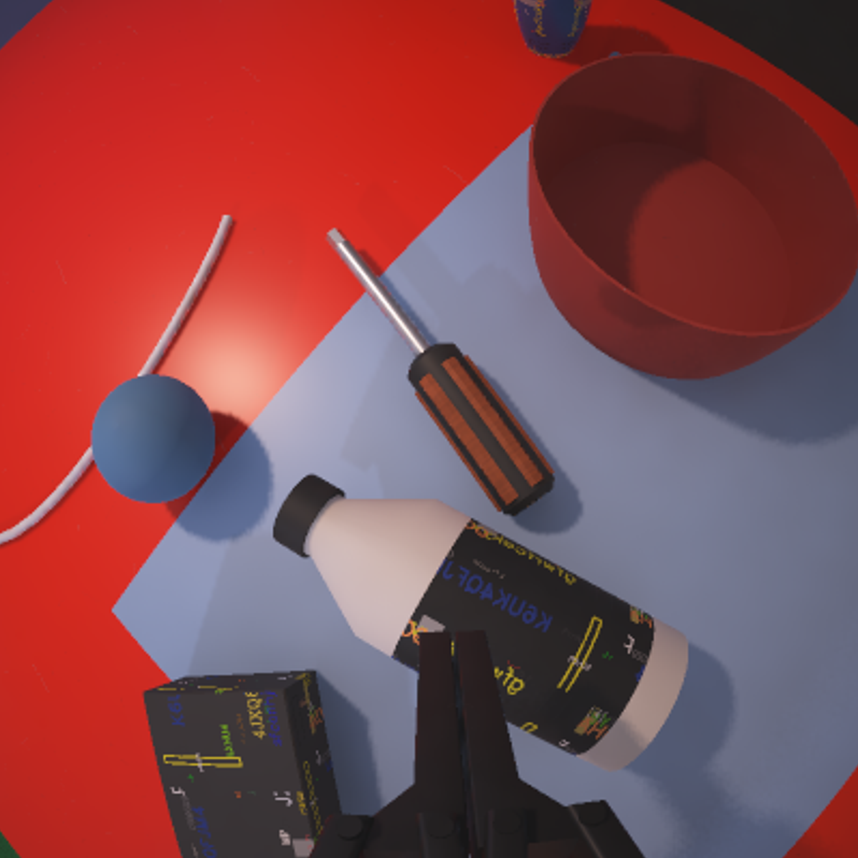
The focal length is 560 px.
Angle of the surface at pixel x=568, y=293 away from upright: 4 deg
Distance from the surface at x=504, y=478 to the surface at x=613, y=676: 8.3 centimetres
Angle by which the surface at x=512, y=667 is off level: 13 deg
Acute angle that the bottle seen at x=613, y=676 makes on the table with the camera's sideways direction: 29 deg
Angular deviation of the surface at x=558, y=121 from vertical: 2 deg
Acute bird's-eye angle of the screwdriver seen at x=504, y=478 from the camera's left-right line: 56 deg
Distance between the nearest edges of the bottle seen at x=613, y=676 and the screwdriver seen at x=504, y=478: 1.0 centimetres
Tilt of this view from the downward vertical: 14 deg
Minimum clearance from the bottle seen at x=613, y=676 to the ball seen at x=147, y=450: 4.8 centimetres
